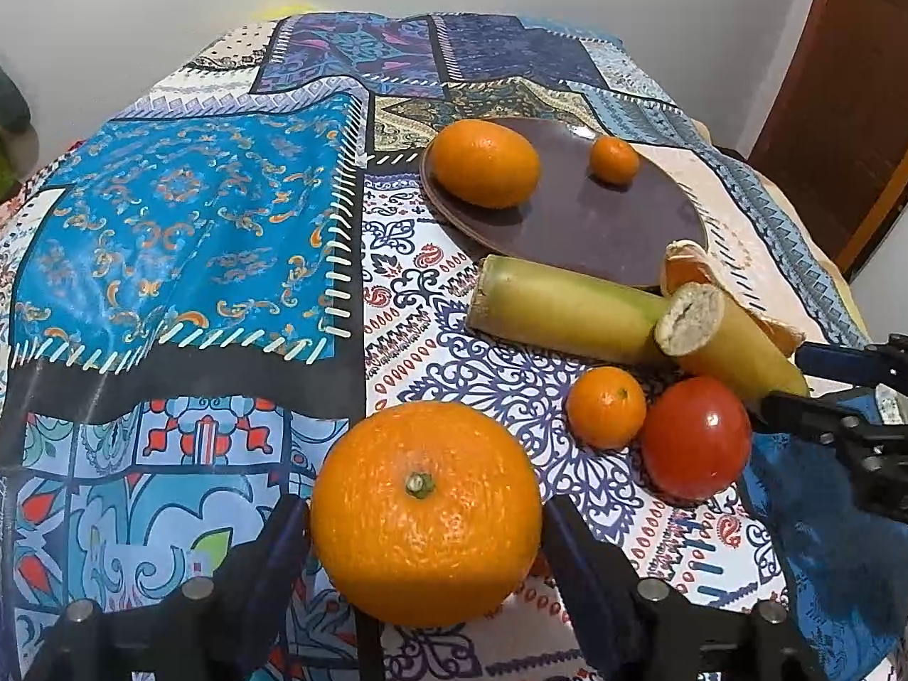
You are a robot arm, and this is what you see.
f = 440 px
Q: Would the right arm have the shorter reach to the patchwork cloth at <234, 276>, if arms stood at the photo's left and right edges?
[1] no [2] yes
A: [1] no
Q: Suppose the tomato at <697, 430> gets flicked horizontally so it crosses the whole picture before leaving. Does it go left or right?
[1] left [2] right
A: [1] left
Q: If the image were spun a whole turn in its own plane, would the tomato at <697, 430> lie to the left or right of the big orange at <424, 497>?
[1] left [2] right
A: [2] right
